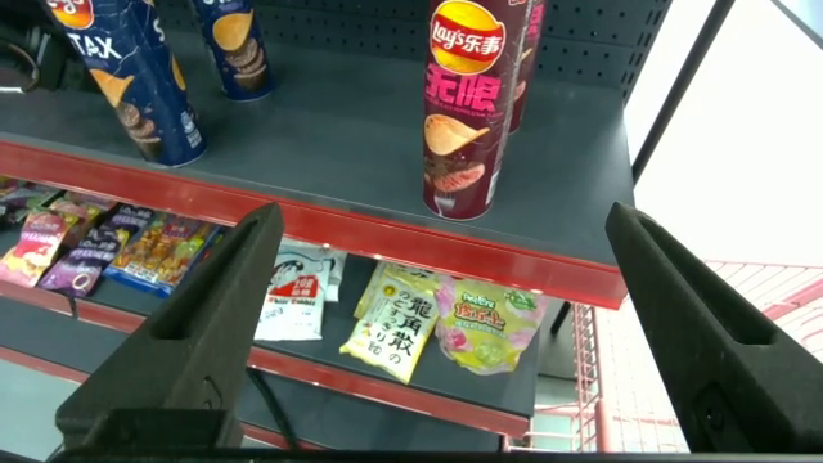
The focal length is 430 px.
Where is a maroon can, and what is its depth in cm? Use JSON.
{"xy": [479, 27], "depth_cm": 24.9}
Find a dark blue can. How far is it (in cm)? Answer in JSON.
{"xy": [116, 34], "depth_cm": 33.0}
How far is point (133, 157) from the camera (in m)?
0.446
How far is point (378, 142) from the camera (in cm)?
46.1
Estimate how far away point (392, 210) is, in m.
0.384
